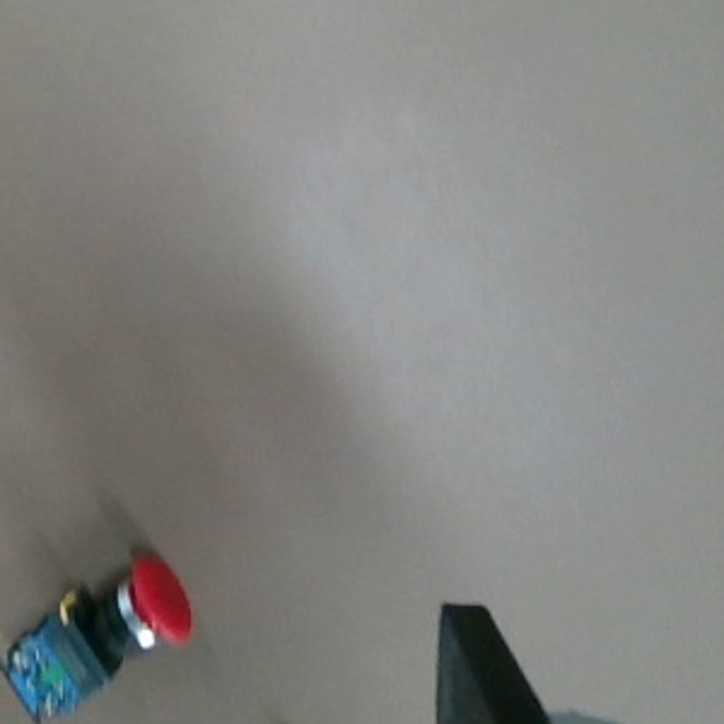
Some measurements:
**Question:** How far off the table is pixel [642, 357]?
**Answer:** 0.0 cm

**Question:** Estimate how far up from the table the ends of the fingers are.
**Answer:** 24.9 cm

